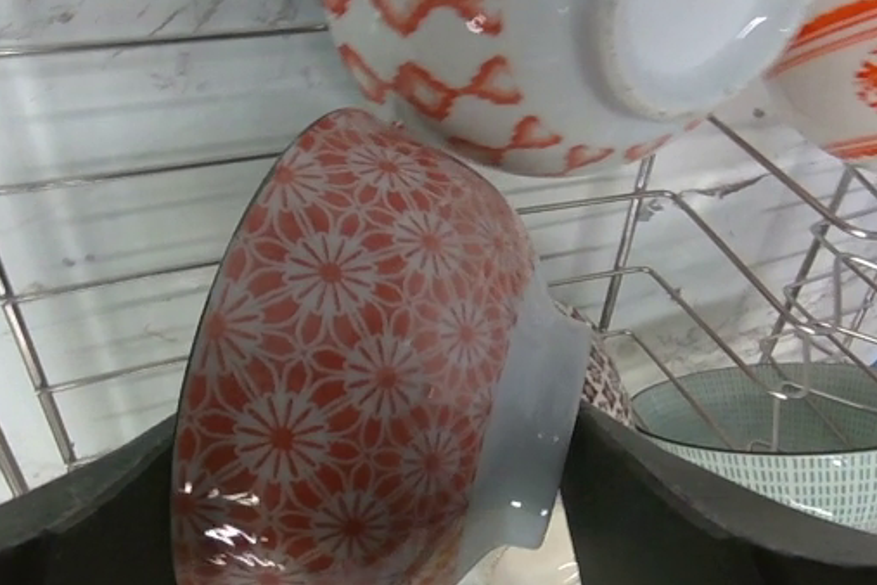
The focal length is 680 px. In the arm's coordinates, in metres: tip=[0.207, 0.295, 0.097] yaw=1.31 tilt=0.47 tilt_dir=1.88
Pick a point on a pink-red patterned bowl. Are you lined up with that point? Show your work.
Pink-red patterned bowl: pixel (386, 374)
Spot straight below the gripper: (387, 411)
Error right in the image ≈ -0.013 m
Error up in the image ≈ 0.040 m
Image right, in the arm's axes = (cos(yaw), sin(yaw)) = (cos(1.31), sin(1.31)) = (0.258, 0.966)
Image up, in the arm's axes = (-sin(yaw), cos(yaw)) = (-0.966, 0.258)
Move = error right · image right + error up · image up = -0.013 · (0.258, 0.966) + 0.040 · (-0.966, 0.258) = (-0.042, -0.002) m
Target = tip + move = (0.207, 0.295) + (-0.042, -0.002) = (0.165, 0.293) m
Length of the move = √((-0.042)² + (-0.002)²) = 0.042 m
Lined up (within 0.02 m)? 0.042 ≥ 0.02, so no
